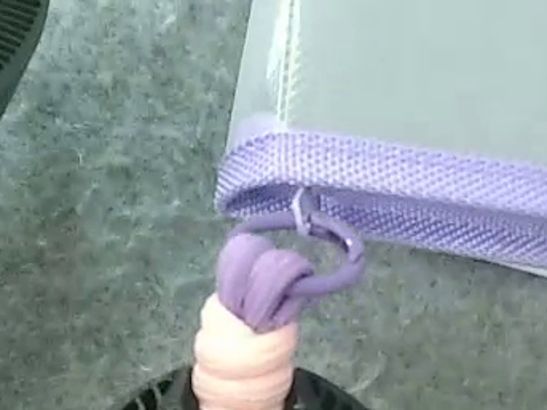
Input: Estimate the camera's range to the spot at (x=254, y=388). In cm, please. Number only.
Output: 12.0
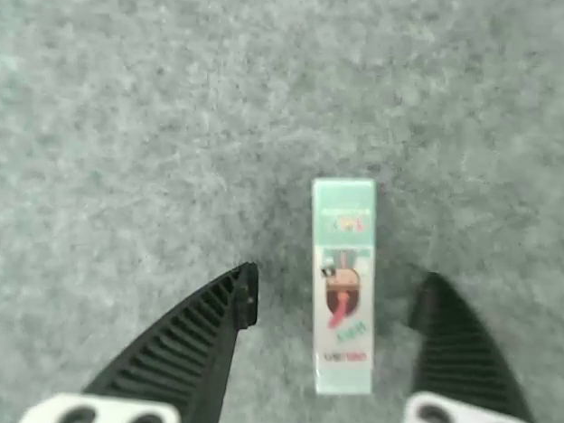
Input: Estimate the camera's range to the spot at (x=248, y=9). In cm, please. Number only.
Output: 11.7
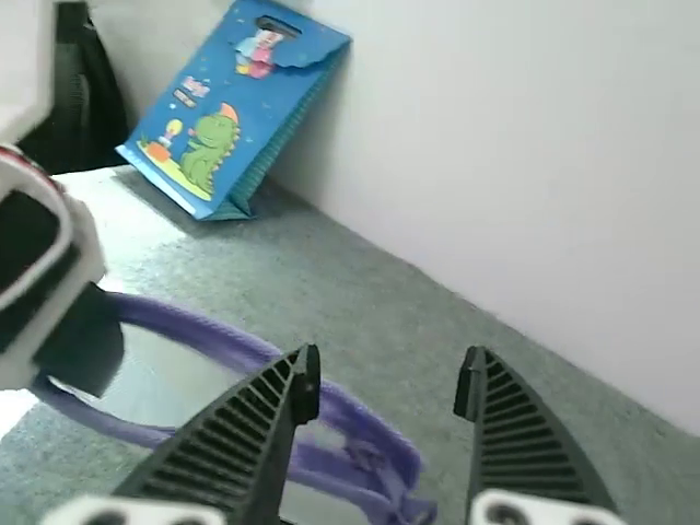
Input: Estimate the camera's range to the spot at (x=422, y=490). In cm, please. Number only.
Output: 32.9
